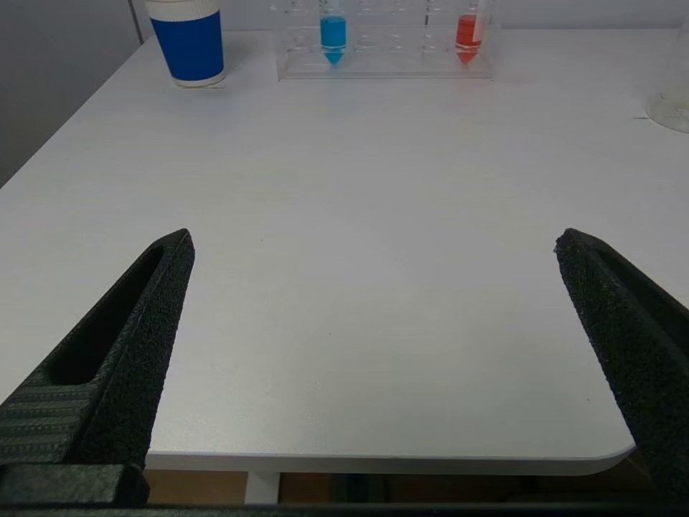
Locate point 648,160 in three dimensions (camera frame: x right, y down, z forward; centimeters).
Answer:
(25.9, -8.3, 39.3)

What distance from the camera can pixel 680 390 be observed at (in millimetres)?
75

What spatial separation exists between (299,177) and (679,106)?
1.189ft

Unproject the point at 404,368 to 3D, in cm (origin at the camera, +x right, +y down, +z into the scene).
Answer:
(3.2, 5.8, 24.8)

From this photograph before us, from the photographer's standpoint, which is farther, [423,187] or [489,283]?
[423,187]

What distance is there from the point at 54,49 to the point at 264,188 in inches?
22.56

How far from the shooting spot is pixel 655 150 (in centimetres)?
40.4

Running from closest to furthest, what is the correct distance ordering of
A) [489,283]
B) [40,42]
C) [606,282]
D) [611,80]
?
[606,282]
[489,283]
[611,80]
[40,42]

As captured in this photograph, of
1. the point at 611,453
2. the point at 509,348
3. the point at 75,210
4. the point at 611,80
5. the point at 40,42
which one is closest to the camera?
the point at 611,453

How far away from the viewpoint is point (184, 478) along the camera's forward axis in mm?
239

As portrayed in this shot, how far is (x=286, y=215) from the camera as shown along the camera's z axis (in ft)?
1.130

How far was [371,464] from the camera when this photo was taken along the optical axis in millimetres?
217

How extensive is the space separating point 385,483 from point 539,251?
18.0cm

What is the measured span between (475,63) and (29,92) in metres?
0.715

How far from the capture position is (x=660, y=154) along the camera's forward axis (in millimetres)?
400

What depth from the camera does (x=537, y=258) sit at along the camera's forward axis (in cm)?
30.8

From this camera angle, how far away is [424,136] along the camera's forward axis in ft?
1.395

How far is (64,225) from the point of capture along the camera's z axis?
0.342m

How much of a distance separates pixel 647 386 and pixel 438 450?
148mm

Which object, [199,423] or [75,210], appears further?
[75,210]

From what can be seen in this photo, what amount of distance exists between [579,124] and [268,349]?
0.368 metres

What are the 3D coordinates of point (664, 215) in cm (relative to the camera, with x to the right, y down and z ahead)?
(23.4, -3.2, 33.9)

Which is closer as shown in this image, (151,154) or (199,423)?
(199,423)
